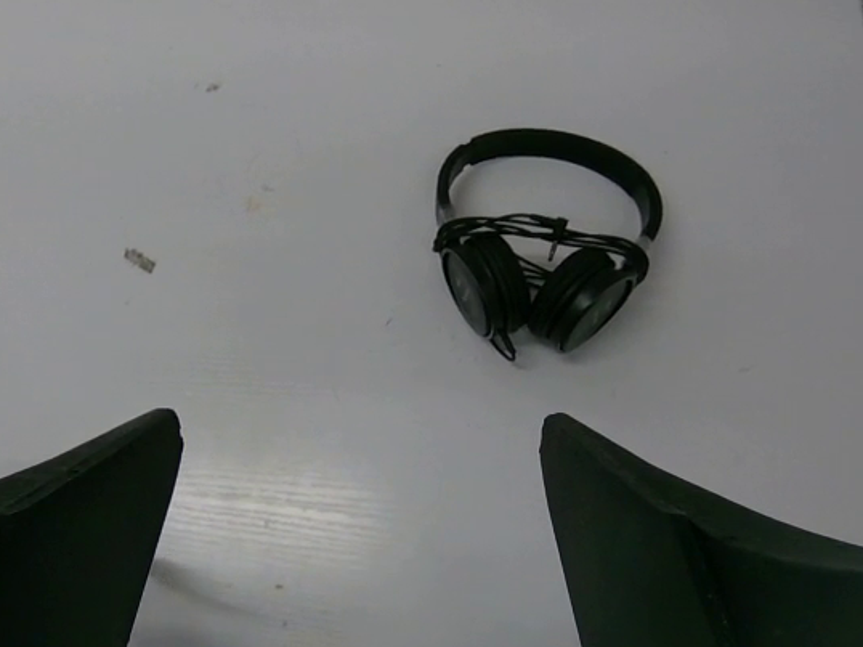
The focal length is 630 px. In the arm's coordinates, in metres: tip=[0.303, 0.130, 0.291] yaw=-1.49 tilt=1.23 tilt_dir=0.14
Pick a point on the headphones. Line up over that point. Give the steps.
Headphones: at (504, 292)
Spot straight below the gripper: (438, 523)
Offset right in the picture ≈ 0.048 m
Offset up in the picture ≈ 0.132 m
Picture right, in the arm's axes = (cos(yaw), sin(yaw)) = (cos(-1.49), sin(-1.49)) = (0.081, -0.997)
Picture up, in the arm's axes = (-sin(yaw), cos(yaw)) = (0.997, 0.081)
Move = offset right · picture right + offset up · picture up = 0.048 · (0.081, -0.997) + 0.132 · (0.997, 0.081) = (0.135, -0.037) m
Goal = tip + move = (0.303, 0.130) + (0.135, -0.037) = (0.438, 0.093) m
Distance to move = √(0.135² + (-0.037)²) = 0.140 m
Lined up to begin with (within 0.02 m)? 0.140 ≥ 0.02, so no
